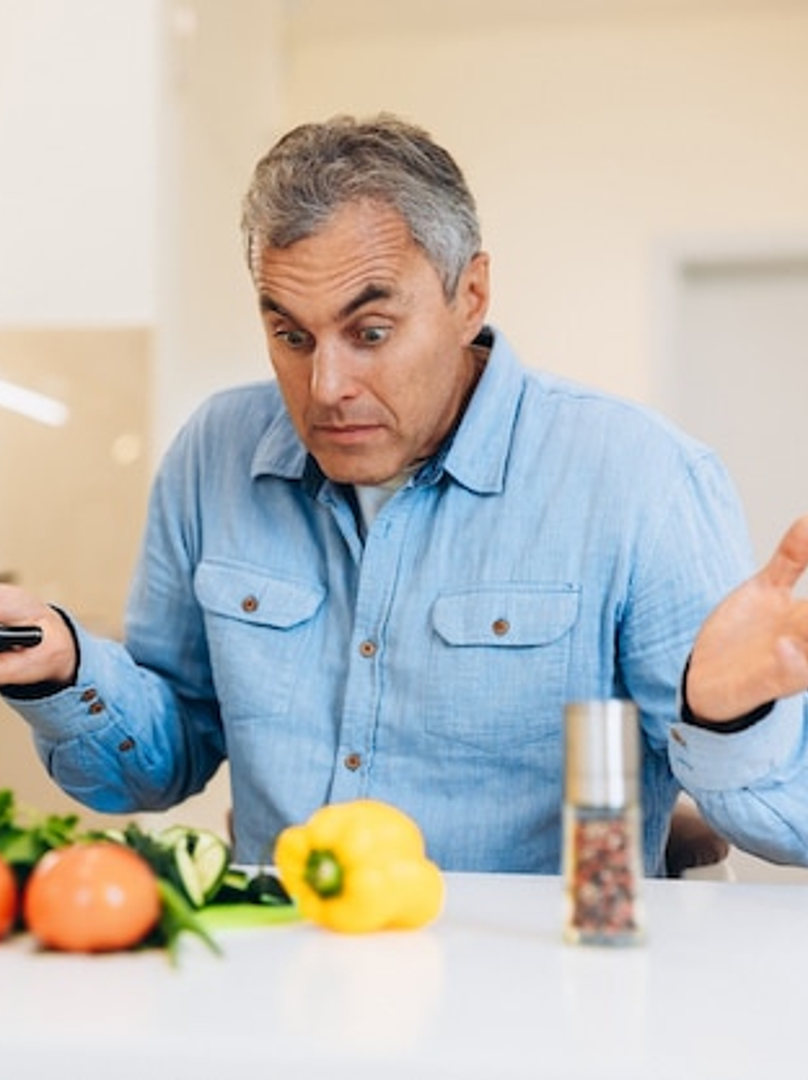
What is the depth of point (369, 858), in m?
1.063
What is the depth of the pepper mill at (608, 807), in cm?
101.5
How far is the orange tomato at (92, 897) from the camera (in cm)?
99.5
